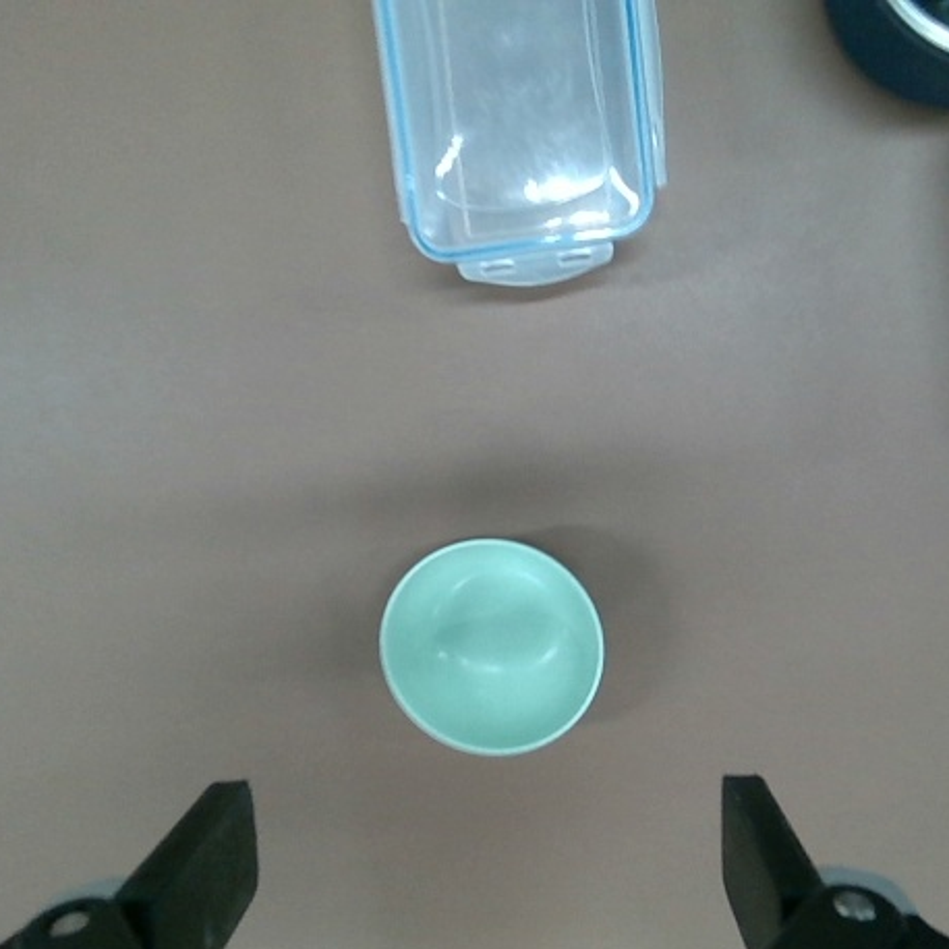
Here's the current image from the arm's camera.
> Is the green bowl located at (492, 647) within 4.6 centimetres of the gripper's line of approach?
no
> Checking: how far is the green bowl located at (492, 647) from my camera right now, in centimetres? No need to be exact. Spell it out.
fifty-three centimetres
